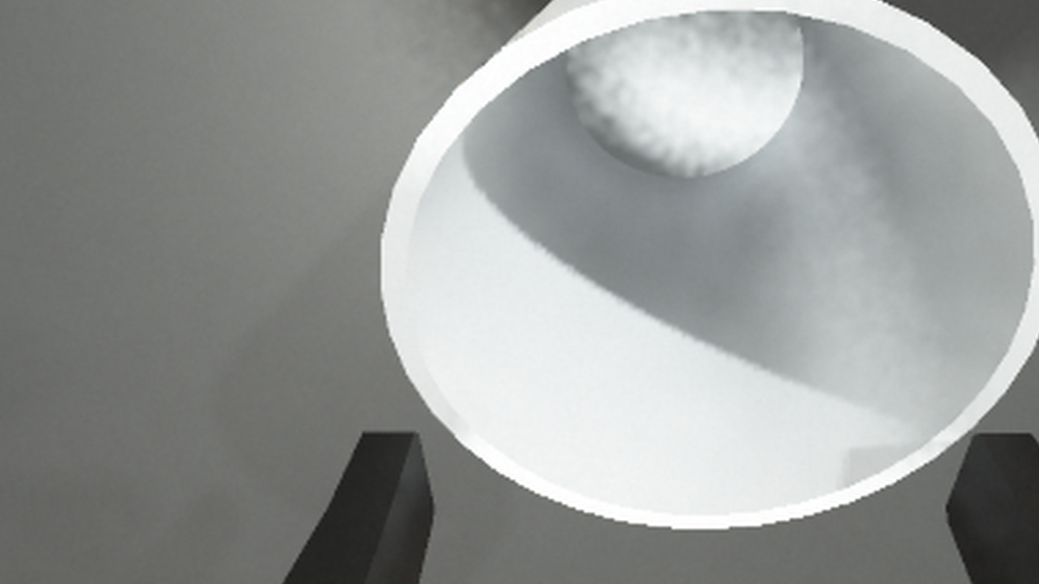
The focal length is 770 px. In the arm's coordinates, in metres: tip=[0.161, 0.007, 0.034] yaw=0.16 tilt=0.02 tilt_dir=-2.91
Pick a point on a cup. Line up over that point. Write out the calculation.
Cup: at (719, 242)
Spot straight below the gripper: (672, 160)
Error right in the image ~ 0.009 m
Error up in the image ~ -0.007 m
Image right, in the arm's axes = (cos(yaw), sin(yaw)) = (cos(0.16), sin(0.16)) = (0.987, 0.159)
Image up, in the arm's axes = (-sin(yaw), cos(yaw)) = (-0.159, 0.987)
Move = error right * image right + error up * image up = 0.009 * (0.987, 0.159) + (-0.007) * (-0.159, 0.987) = (0.010, -0.005) m
Goal = tip + move = (0.161, 0.007) + (0.010, -0.005) = (0.171, 0.002) m
Length of the move = sqrt(0.010**2 + (-0.005)**2) = 0.011 m
Lined up to begin with (within 0.02 m)? 0.011 < 0.02, so yes
